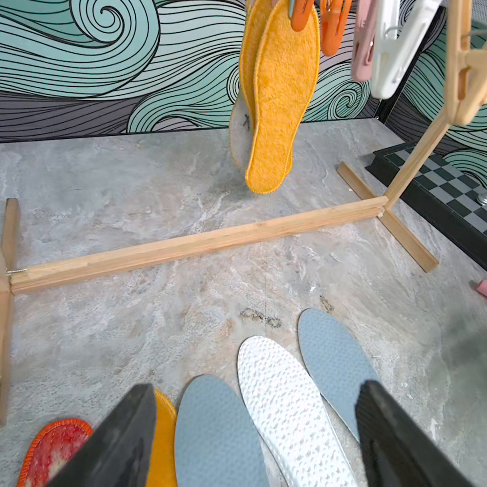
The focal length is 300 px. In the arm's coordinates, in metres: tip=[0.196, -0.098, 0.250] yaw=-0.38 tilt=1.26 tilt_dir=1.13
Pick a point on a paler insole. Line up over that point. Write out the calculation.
Paler insole: at (281, 396)
Where the gripper would land: below the picture
Gap right in the picture ≈ 0.079 m
Gap up in the picture ≈ 0.078 m
Picture right, in the arm's axes = (cos(yaw), sin(yaw)) = (cos(-0.38), sin(-0.38)) = (0.929, -0.371)
Picture up, in the arm's axes = (-sin(yaw), cos(yaw)) = (0.371, 0.929)
Move = gap right · picture right + gap up · picture up = 0.079 · (0.929, -0.371) + 0.078 · (0.371, 0.929) = (0.102, 0.043) m
Target = tip + move = (0.196, -0.098) + (0.102, 0.043) = (0.298, -0.055) m
Distance to move = √(0.102² + 0.043²) = 0.111 m
Lined up to begin with (within 0.02 m)? 0.111 ≥ 0.02, so no
